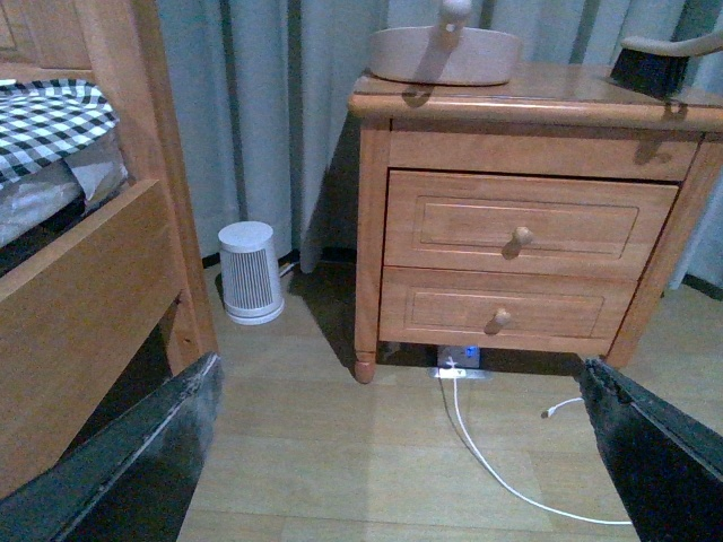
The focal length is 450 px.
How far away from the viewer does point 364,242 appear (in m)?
0.65

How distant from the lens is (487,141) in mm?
562

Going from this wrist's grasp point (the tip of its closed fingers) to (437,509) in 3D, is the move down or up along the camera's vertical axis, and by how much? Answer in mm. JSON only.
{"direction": "down", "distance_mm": 295}

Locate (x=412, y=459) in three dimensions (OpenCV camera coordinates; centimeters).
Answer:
(7.8, 27.3, 67.6)

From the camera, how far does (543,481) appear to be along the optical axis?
2.103 feet

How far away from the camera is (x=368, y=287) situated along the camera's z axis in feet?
2.28

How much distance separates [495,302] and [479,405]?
186 mm

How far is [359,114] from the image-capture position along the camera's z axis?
21.42 inches

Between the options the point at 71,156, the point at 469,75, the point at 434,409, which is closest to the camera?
the point at 71,156

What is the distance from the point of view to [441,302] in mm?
706

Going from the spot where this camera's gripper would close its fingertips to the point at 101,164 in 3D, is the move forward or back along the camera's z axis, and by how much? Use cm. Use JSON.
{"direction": "forward", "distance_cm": 35.9}

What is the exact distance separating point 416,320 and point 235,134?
1.757 feet

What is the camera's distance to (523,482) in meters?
0.64

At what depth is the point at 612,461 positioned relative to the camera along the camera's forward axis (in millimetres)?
87

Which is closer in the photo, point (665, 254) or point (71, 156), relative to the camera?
point (71, 156)

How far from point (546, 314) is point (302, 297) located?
0.54m

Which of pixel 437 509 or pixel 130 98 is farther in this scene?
pixel 437 509

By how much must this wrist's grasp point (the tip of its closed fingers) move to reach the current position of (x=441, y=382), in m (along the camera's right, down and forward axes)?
(0.134, 0.166, 0.703)

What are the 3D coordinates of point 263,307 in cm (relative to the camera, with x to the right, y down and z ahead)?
(-20.9, 6.5, 96.9)

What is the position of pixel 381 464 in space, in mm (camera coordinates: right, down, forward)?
(30, 278, 666)

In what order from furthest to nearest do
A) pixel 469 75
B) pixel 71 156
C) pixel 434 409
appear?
pixel 434 409 → pixel 469 75 → pixel 71 156

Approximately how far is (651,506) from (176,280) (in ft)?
1.93

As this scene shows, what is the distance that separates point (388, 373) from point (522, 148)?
0.45 m

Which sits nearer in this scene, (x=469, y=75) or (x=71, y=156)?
(x=71, y=156)

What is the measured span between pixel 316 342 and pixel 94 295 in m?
0.52

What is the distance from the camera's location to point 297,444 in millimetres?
693

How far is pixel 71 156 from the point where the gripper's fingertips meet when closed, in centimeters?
44.7
